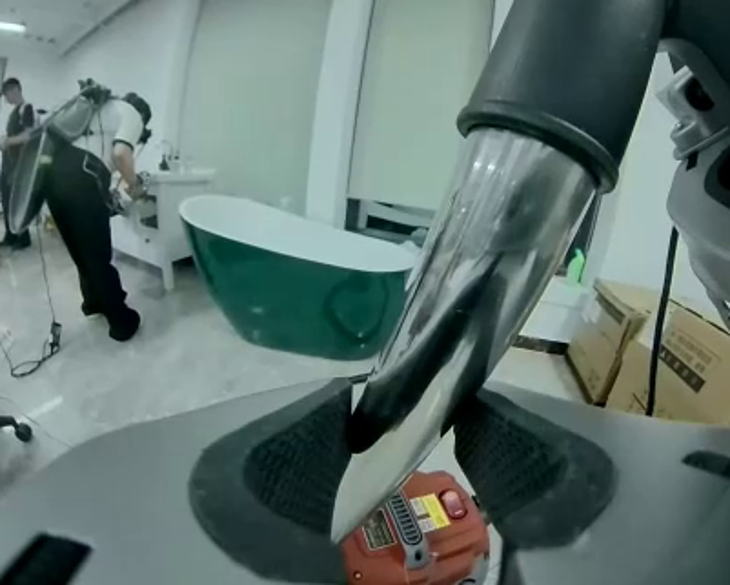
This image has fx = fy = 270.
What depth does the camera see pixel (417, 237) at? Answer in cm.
206.5 cm
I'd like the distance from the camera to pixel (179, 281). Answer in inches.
74.9 in
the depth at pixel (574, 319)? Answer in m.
1.400 m
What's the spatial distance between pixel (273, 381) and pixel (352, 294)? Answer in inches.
20.5 in
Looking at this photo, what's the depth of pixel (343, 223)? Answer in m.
1.824 m
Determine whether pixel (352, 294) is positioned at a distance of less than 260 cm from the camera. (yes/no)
yes
